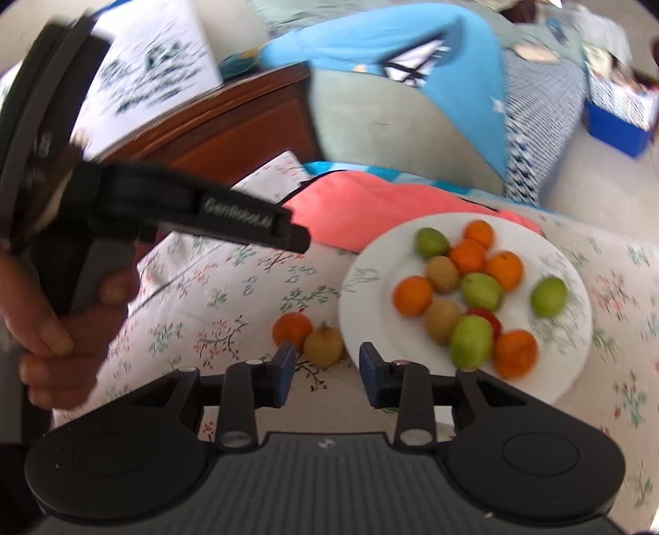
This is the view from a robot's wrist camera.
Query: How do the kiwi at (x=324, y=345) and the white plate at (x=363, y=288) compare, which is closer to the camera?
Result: Pretty sure it's the kiwi.
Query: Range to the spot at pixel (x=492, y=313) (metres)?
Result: Depth: 0.196 metres.
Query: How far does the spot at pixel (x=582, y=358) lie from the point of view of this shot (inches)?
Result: 5.8 inches or so.
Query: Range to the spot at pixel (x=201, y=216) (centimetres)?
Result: The depth is 10.4 centimetres.
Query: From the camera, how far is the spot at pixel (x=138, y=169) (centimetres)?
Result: The camera is 8.2 centimetres from the spot at pixel (x=138, y=169).
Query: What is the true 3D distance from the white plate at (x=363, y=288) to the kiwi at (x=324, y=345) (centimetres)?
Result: Best guess: 6.1 centimetres.
